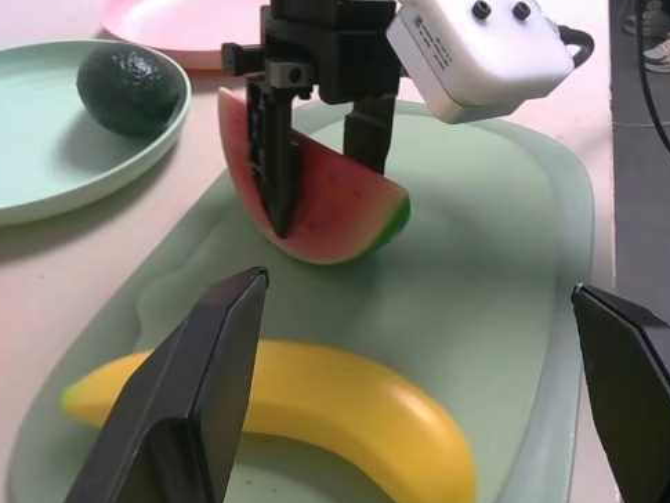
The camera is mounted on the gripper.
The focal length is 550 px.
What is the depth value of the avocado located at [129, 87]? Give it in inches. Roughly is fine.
Estimated at 13 in.
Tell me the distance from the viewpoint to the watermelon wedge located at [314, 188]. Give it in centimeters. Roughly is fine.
It's roughly 26 cm from the lens.
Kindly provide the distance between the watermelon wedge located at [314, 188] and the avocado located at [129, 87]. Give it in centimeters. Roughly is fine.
Estimated: 15 cm.
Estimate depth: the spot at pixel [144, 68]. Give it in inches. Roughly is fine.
Around 13 in.
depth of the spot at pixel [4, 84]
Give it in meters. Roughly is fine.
About 0.40 m from the camera.
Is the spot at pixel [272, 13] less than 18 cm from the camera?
Nope
